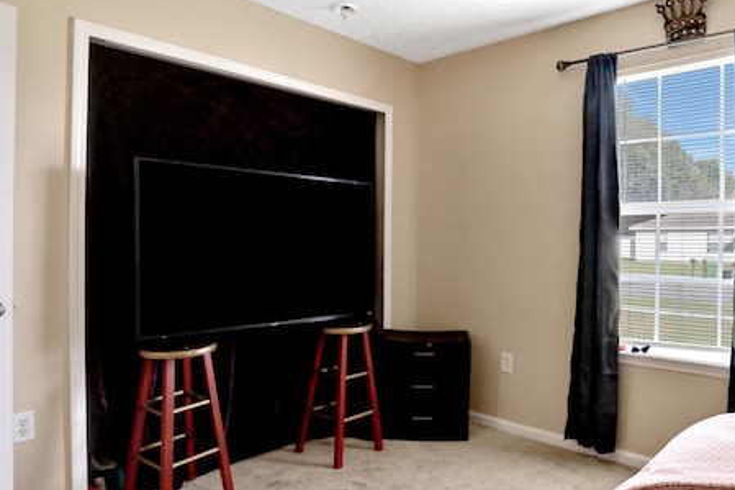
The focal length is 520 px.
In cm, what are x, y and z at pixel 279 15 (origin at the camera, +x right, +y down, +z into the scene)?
(-49, -132, 304)

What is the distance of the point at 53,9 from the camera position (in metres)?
2.31

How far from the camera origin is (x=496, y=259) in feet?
11.0

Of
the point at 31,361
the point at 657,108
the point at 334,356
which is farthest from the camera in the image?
the point at 334,356

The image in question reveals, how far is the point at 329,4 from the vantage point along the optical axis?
9.53 feet

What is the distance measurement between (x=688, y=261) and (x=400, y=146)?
79.0 inches

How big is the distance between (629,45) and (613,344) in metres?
1.65

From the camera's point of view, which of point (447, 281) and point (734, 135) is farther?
point (447, 281)

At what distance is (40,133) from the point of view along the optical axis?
2294 millimetres

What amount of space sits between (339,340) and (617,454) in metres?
1.66

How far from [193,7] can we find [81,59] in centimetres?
64

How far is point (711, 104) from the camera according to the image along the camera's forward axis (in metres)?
2.52

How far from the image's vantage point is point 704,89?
8.33 ft

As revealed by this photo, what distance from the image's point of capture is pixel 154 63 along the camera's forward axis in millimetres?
2640

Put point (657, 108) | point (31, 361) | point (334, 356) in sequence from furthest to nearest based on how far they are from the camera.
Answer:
1. point (334, 356)
2. point (657, 108)
3. point (31, 361)

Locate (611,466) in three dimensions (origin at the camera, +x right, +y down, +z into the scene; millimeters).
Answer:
(1327, 1198, 2714)

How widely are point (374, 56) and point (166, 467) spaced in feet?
8.86

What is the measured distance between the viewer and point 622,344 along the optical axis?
283cm

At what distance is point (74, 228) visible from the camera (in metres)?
2.37

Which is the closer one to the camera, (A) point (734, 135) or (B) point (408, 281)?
(A) point (734, 135)

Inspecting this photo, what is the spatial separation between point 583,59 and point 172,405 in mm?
2770

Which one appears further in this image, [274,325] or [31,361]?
[274,325]

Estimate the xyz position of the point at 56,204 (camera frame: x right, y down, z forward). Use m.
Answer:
(-1.30, -0.17, 2.34)
